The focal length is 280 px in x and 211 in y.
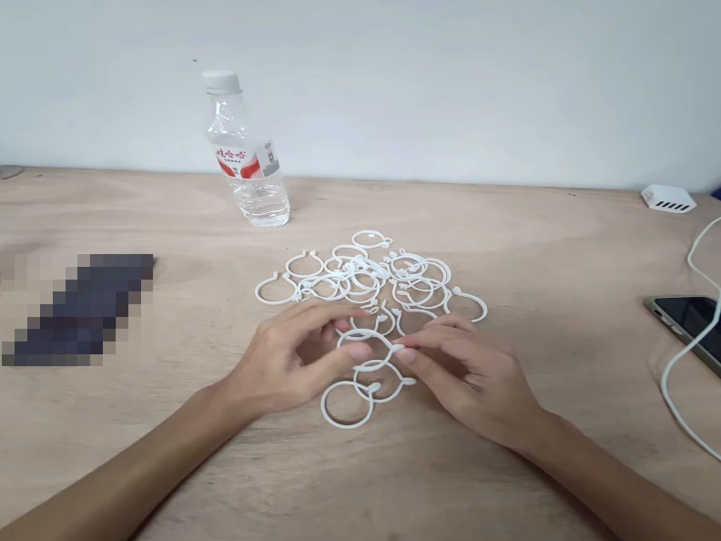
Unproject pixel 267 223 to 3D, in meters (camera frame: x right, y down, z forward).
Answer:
(-0.142, -0.094, 0.420)

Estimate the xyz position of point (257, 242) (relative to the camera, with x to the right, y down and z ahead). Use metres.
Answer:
(-0.144, -0.051, 0.384)

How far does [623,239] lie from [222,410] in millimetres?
577

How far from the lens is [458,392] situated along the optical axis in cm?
19.4

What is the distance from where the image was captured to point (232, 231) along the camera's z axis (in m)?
0.41

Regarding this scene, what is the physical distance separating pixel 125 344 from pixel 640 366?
50.2 centimetres

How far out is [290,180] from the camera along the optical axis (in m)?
0.51

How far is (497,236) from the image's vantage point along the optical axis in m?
0.42

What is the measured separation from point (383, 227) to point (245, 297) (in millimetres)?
234

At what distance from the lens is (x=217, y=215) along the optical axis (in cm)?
43.6

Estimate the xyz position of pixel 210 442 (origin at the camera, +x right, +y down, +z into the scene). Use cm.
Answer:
(-10.1, 15.2, 18.8)

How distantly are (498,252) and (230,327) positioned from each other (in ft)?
1.18

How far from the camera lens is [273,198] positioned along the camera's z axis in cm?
38.6

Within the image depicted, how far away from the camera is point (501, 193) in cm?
52.8

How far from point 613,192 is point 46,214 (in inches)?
38.83

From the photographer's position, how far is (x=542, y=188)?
550mm

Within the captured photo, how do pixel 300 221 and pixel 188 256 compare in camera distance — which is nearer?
pixel 188 256

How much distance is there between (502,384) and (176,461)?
0.708ft

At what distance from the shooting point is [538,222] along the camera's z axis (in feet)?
1.49
